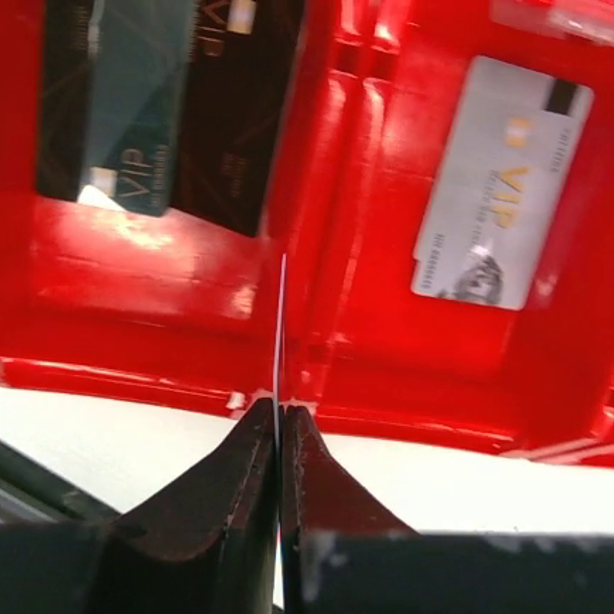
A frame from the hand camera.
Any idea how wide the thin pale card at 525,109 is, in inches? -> 2.2 inches
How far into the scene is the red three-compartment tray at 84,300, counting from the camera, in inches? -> 10.6 inches
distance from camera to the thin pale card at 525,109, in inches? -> 9.9 inches
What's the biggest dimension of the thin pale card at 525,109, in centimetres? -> 9.9 centimetres
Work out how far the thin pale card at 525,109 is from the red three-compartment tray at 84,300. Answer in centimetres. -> 20.4 centimetres
